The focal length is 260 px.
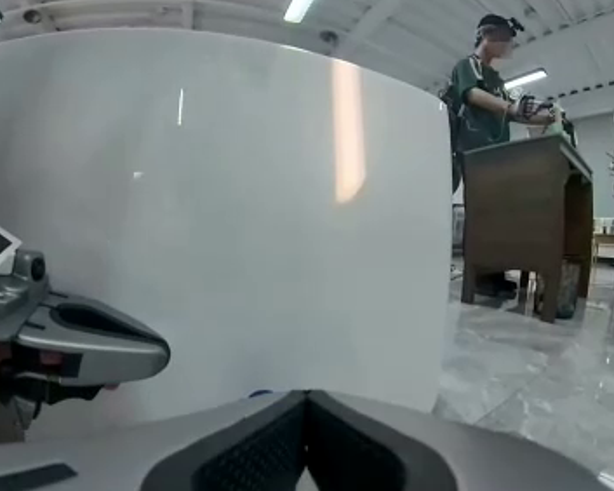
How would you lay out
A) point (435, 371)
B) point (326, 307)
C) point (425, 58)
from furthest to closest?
point (425, 58) → point (435, 371) → point (326, 307)

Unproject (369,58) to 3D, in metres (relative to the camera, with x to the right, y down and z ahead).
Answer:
(0.910, -2.745, 3.351)

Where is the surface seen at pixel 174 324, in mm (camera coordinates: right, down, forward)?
(-138, 82, 250)

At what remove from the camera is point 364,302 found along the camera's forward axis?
1.137ft

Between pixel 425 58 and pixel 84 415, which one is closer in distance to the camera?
pixel 84 415

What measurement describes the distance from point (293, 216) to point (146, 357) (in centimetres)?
20.4

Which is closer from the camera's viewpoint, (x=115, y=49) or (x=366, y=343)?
(x=115, y=49)

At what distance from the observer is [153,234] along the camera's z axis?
239 mm

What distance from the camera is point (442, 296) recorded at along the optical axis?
0.417 meters

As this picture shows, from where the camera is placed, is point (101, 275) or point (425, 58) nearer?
point (101, 275)

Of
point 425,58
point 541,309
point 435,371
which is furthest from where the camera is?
point 425,58

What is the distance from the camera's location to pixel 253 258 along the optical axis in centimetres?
28.2

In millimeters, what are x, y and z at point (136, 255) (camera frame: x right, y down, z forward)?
(-169, 8, 233)

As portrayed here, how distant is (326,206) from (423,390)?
0.382 meters

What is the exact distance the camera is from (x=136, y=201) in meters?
0.230

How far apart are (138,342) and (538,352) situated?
3.141ft

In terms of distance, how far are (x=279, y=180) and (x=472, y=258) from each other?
1228mm

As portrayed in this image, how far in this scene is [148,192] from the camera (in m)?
0.235

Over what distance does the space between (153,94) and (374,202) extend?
0.953 feet

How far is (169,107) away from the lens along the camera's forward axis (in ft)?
0.775

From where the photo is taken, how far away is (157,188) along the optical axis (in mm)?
238

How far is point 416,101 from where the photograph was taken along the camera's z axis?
37.0 centimetres

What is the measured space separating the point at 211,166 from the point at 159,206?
6.7 centimetres
